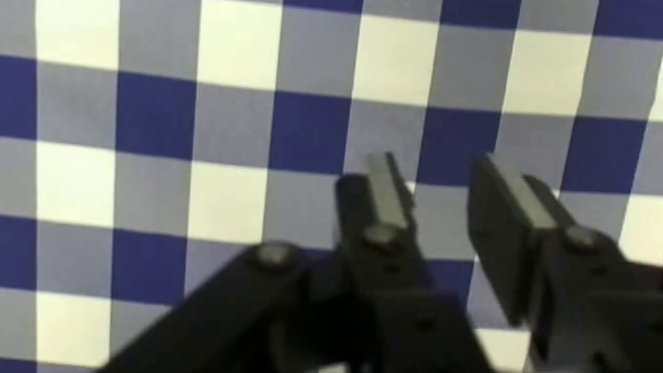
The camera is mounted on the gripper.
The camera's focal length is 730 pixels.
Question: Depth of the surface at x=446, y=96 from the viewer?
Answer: 38.4cm

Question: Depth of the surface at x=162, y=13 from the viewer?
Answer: 35.6cm

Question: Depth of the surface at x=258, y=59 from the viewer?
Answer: 36.8cm

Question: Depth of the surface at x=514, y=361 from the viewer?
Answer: 44.5cm

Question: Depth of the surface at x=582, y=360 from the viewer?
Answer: 10.9cm

